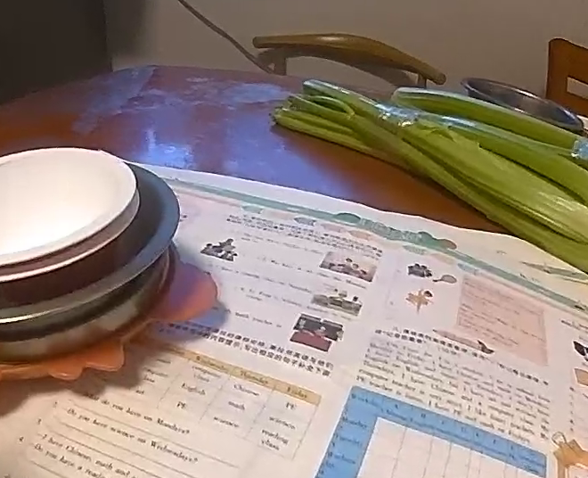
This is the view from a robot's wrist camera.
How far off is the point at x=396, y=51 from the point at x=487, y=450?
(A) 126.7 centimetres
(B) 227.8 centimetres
(A)
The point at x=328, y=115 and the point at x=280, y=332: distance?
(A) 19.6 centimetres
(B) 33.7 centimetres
(B)
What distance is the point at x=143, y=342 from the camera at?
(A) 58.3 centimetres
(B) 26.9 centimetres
(B)
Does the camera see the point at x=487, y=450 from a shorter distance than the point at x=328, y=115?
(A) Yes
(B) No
(A)
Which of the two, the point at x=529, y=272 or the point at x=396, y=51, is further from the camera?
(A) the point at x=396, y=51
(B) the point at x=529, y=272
(A)
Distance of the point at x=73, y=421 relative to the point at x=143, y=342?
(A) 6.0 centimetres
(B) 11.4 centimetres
(A)
